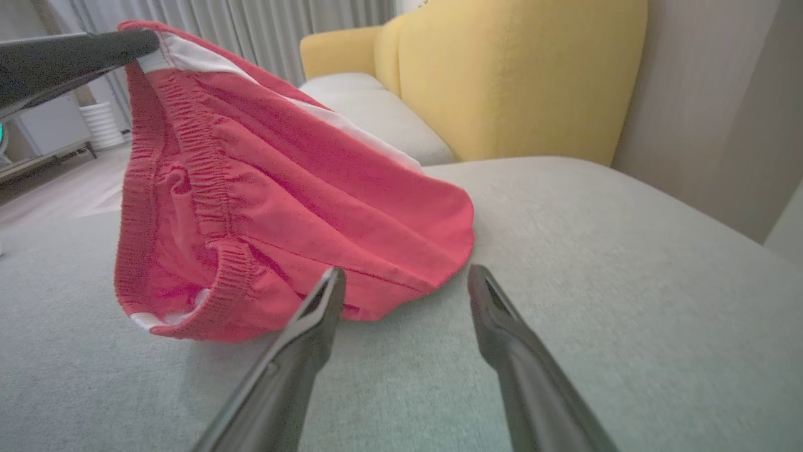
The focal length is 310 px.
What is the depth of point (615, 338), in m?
0.195
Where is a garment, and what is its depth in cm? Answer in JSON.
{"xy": [271, 196], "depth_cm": 17.8}
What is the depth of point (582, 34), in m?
0.523
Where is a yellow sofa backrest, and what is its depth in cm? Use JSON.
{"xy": [511, 71], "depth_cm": 55.2}
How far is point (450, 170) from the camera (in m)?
0.448
